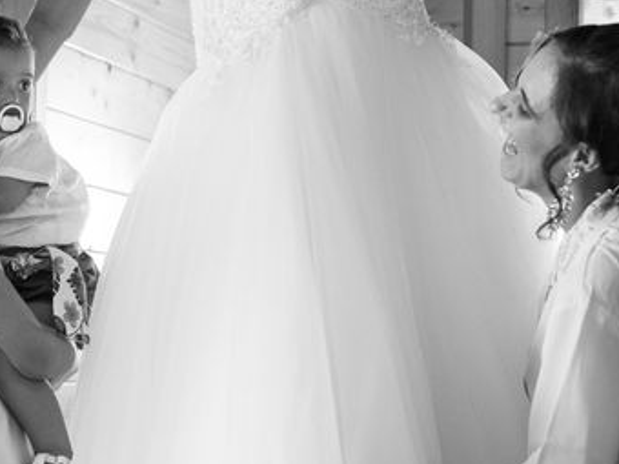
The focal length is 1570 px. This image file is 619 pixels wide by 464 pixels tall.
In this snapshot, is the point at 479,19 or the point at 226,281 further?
the point at 479,19

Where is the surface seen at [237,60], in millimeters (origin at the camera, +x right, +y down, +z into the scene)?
(-84, -200, 1830)

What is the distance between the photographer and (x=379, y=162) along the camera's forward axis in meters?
1.79

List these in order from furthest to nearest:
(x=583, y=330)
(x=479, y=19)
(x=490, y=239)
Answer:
(x=479, y=19), (x=490, y=239), (x=583, y=330)

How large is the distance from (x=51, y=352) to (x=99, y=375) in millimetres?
305

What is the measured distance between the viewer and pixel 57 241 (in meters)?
2.30

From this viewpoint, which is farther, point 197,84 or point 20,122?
point 20,122

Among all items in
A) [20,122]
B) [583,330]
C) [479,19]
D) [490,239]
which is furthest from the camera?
[479,19]

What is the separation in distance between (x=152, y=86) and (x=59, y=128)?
1.91 feet

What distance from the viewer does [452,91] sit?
196 cm

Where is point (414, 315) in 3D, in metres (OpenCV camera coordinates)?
(0.12, 0.09, 1.73)

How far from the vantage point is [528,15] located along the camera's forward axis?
340cm

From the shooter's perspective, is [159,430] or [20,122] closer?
[159,430]

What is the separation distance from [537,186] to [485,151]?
0.52ft

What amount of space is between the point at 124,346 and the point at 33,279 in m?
0.53

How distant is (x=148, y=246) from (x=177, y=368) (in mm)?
168

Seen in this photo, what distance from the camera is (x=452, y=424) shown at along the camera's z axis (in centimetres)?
174

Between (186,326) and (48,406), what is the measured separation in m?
0.47

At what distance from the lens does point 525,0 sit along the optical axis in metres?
3.40

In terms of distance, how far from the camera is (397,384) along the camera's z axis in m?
1.61

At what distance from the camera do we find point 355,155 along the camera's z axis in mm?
1765

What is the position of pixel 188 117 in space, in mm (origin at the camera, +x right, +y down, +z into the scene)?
(-140, -133, 1821)

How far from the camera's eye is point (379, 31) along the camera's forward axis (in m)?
1.88
